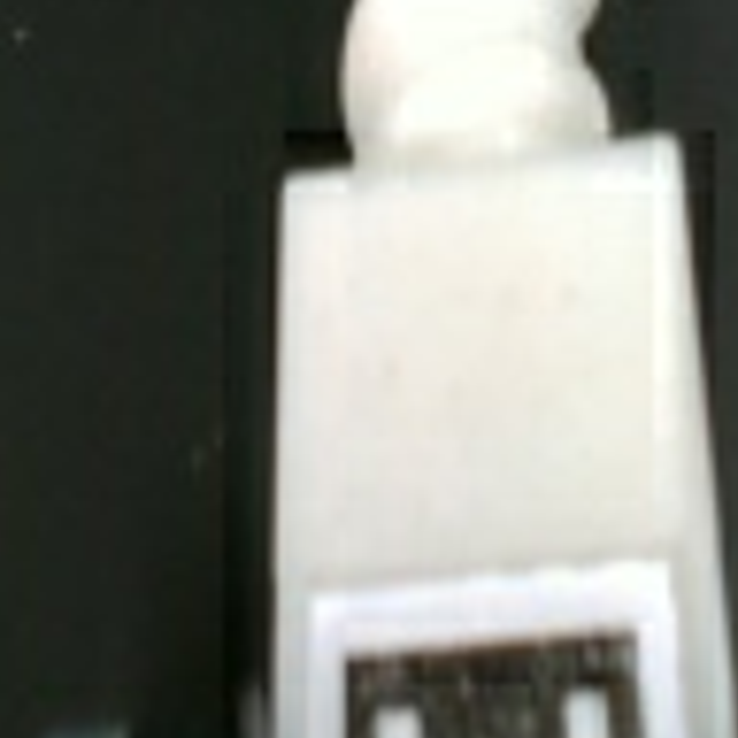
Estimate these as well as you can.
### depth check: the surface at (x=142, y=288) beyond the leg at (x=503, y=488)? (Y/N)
Y

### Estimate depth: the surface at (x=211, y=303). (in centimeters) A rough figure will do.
13 cm

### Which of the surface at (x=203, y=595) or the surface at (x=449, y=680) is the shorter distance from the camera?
the surface at (x=449, y=680)

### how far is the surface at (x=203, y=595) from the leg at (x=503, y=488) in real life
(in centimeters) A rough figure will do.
5 cm

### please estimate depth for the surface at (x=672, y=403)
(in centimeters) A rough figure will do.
8 cm

